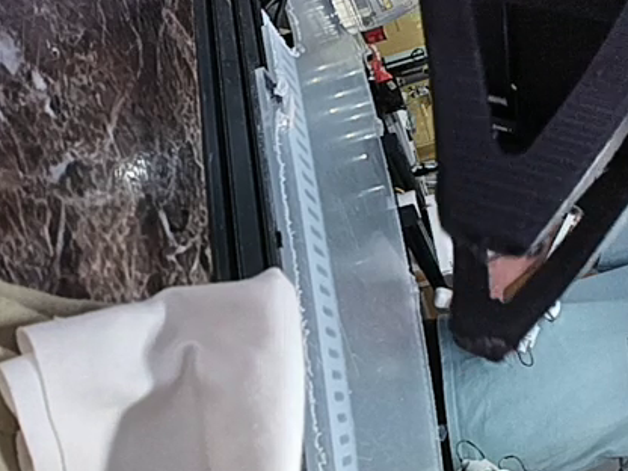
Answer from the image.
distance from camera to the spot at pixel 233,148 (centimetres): 20.7
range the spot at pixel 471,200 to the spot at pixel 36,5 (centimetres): 11.2
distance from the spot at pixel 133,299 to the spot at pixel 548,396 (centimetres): 116.6
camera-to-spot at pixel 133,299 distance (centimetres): 12.2
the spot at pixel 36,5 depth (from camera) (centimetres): 11.0
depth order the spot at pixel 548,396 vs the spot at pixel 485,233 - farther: spot at pixel 548,396
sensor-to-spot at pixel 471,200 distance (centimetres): 7.8
